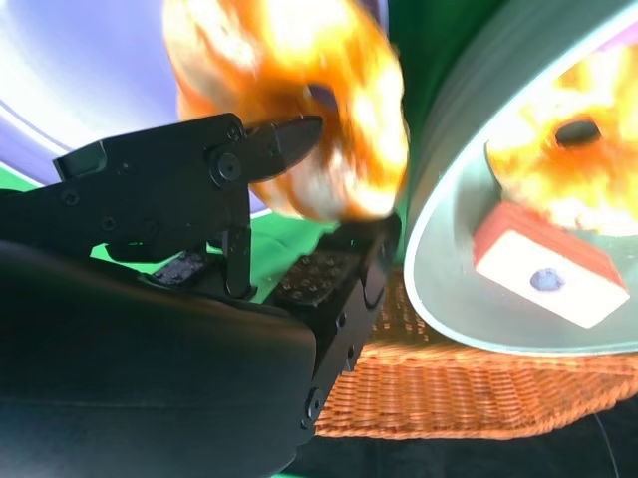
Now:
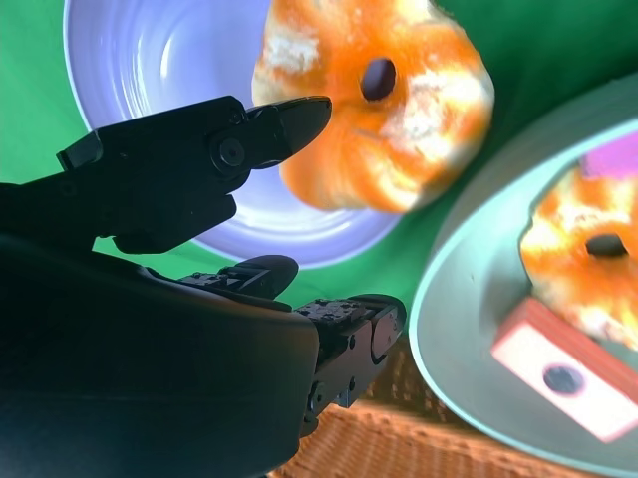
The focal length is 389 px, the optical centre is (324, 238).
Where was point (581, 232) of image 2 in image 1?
[555, 122]
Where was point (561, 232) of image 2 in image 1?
[534, 126]
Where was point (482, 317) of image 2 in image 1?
[457, 231]
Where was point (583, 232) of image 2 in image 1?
[557, 121]
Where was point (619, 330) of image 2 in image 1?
[592, 216]
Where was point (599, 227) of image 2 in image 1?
[575, 112]
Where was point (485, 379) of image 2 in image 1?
[472, 294]
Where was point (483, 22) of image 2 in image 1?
out of view
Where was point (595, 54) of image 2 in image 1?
out of view
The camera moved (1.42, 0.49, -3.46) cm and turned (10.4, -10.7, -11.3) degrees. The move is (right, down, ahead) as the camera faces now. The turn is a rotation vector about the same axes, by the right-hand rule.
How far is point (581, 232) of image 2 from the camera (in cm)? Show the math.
Match in image 1: (555, 122)
Lens distortion: small
Corrected for the turn = (555, 122) rotated by (-10.4, 10.7, 11.3) degrees = (672, 244)
Disparity in x = 672 - 581 = 91 px
Pixels from centre = 672 - 324 = 348 px
Depth = (focal length * move right - pixels from centre * move ahead) / disparity = (389 * 1.42 - 348 * (-3.46)) / 91 = (552.38 - (-1204.08)) / 91 = 1756.46 / 91 = 19.3 cm
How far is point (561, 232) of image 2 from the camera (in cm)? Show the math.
Match in image 1: (534, 126)
Lens distortion: small
Corrected for the turn = (534, 126) rotated by (-10.4, 10.7, 11.3) degrees = (645, 244)
Disparity in x = 645 - 561 = 84 px
Pixels from centre = 645 - 324 = 321 px
Depth = (focal length * move right - pixels from centre * move ahead) / disparity = (389 * 1.42 - 321 * (-3.46)) / 84 = (552.38 - (-1110.66)) / 84 = 1663.04 / 84 = 19.8 cm
